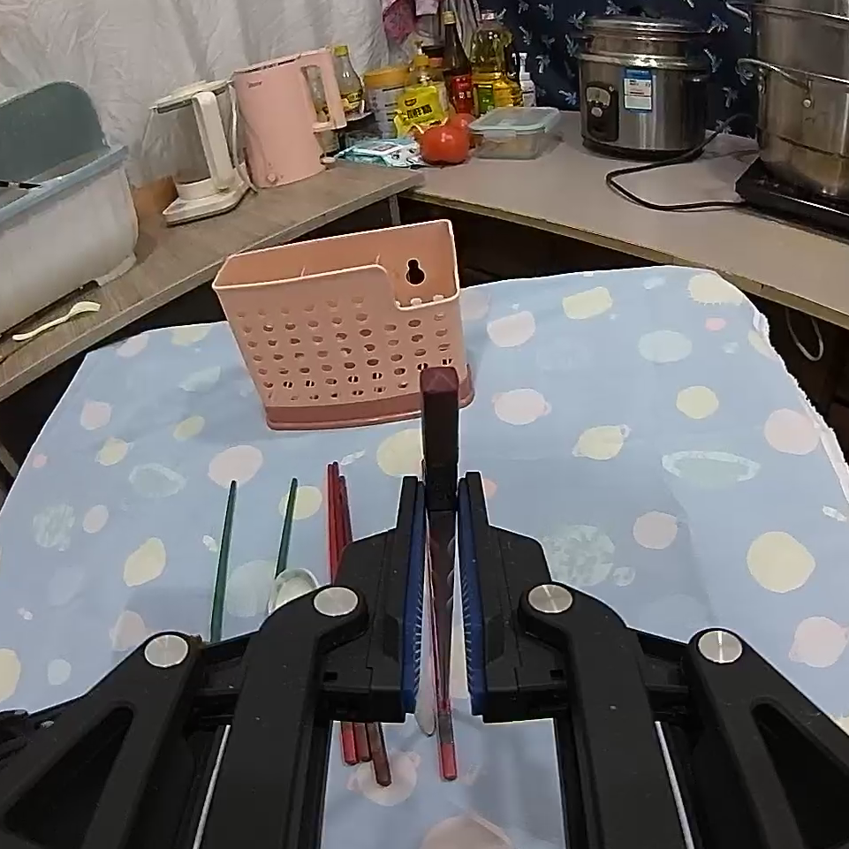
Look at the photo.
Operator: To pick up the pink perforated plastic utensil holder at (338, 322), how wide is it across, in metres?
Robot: About 0.180 metres across.
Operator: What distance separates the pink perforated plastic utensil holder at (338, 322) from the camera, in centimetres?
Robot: 40.9 centimetres from the camera.
